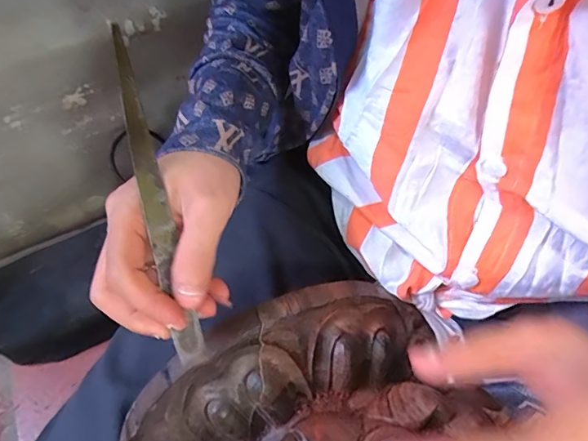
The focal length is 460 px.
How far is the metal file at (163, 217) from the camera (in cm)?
25.2
